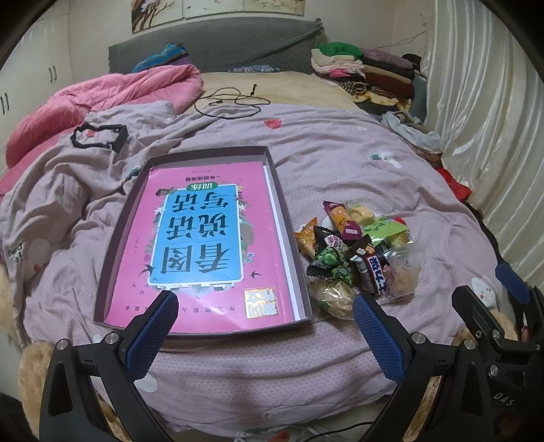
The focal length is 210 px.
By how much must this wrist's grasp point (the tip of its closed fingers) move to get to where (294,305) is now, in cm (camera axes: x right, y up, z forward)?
(2.9, -4.1, 7.9)

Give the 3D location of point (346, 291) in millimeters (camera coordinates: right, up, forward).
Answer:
(75, -57, 186)

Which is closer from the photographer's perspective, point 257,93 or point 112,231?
point 112,231

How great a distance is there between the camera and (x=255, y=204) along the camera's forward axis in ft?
0.985

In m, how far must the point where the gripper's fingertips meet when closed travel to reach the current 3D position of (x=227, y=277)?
0.108

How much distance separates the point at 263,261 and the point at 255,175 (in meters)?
0.163

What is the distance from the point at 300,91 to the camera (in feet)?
2.885

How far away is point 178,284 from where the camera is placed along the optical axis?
0.217m

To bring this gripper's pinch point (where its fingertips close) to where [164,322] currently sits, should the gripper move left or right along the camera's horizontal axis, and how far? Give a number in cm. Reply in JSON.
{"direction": "left", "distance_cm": 5.2}

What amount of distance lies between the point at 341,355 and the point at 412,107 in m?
1.985

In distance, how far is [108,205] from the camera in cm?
28.5

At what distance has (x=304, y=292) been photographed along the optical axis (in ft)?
0.649

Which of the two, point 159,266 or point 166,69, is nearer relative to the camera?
point 159,266

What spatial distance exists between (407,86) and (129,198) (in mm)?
2066

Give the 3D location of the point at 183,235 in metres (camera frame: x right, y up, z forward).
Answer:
(-0.109, -0.004, 0.259)

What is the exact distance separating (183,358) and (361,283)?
0.686ft

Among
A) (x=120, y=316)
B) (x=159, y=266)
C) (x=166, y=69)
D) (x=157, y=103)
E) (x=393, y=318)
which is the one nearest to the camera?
(x=393, y=318)

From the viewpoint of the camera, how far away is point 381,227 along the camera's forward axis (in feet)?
0.782

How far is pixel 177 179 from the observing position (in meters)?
0.330

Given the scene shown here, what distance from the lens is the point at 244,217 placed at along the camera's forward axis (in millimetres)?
283

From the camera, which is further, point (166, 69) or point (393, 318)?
point (166, 69)

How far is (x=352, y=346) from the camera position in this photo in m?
0.184

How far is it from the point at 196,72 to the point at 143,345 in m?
1.130

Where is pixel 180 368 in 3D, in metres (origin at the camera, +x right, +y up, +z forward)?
(-0.087, -0.135, 0.163)

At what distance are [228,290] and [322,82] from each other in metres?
1.495

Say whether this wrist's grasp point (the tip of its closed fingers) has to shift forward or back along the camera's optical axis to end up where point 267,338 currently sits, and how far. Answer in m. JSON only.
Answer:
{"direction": "forward", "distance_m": 0.060}

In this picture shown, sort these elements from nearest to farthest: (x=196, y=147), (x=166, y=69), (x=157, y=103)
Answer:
(x=196, y=147) < (x=157, y=103) < (x=166, y=69)
